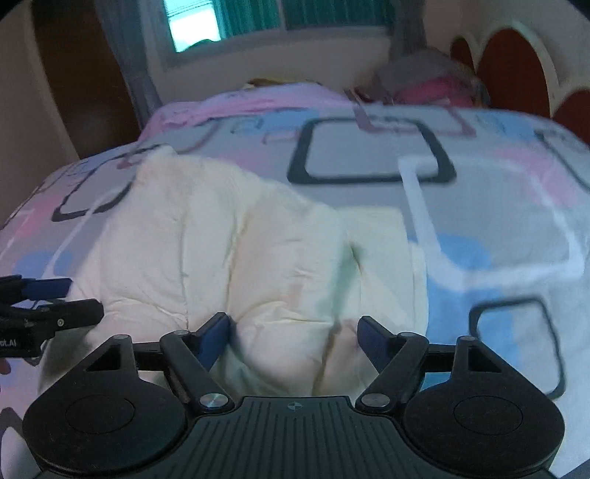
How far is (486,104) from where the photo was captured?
3.208ft

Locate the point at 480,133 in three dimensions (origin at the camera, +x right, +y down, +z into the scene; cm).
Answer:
(37.4, -24.7, 42.6)

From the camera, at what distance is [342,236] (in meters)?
0.150

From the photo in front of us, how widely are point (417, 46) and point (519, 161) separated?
1.563 meters

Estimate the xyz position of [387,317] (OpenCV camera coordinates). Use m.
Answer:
(0.050, 0.035, 0.141)

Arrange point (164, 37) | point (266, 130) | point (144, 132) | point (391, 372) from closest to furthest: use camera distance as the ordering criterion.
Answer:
point (391, 372)
point (266, 130)
point (144, 132)
point (164, 37)

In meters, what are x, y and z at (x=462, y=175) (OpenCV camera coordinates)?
(0.240, -0.114, 0.335)

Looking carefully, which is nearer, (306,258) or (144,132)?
(306,258)

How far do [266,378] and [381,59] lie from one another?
1.983m

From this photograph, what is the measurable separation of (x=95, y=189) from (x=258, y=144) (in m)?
0.386

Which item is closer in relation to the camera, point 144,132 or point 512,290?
point 512,290

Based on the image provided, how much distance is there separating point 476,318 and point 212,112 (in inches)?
32.95

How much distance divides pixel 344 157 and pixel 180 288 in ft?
1.098

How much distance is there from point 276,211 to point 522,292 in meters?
0.247

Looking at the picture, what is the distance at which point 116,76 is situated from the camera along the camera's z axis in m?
1.398

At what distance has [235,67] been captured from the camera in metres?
1.511

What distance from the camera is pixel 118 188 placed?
1.512 feet

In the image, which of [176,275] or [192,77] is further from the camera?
[192,77]

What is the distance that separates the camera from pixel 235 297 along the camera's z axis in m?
0.141

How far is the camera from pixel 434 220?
0.284m

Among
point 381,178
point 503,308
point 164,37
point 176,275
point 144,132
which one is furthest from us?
point 164,37

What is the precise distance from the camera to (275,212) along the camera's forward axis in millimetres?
159

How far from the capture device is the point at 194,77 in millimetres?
1541
